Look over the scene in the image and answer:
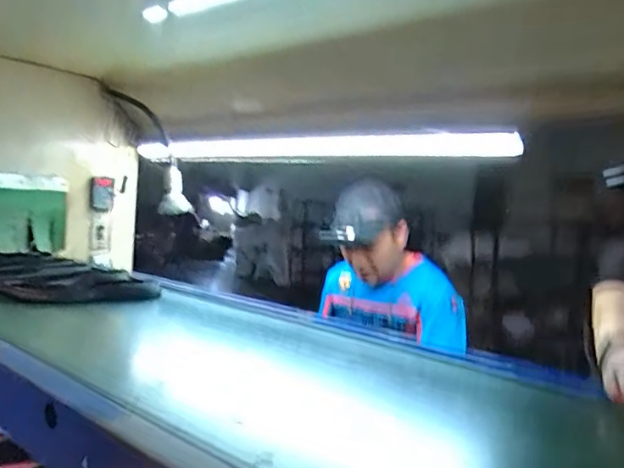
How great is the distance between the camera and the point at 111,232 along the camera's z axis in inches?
64.11

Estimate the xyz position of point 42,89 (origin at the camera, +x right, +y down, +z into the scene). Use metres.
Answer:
(-0.836, -0.449, 1.602)

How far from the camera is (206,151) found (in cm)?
141.0

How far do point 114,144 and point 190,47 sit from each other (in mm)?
370

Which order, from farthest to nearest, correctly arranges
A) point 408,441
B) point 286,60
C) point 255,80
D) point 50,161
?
point 50,161
point 255,80
point 286,60
point 408,441

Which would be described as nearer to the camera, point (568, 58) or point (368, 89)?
point (568, 58)

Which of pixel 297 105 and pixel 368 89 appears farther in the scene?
pixel 297 105

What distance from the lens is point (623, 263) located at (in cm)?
108.4

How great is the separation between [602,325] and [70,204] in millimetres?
1465

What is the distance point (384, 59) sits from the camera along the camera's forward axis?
982 millimetres

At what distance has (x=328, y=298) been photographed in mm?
1528

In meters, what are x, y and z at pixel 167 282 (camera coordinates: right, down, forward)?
(-0.323, 0.109, 1.152)

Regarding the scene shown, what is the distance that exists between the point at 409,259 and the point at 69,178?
41.01 inches

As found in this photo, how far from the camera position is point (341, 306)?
1.497 m

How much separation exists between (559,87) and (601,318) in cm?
48.4

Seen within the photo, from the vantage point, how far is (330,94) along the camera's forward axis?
1175 mm

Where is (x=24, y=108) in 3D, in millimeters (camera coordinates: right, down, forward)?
(-909, -395, 1629)

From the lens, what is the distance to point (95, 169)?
1584 millimetres

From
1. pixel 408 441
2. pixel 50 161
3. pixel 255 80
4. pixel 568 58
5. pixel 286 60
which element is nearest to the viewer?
pixel 408 441

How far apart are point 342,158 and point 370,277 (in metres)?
0.397

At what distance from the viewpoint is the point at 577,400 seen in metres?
0.616

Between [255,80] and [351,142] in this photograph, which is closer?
[351,142]

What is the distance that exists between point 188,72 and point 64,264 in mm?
655
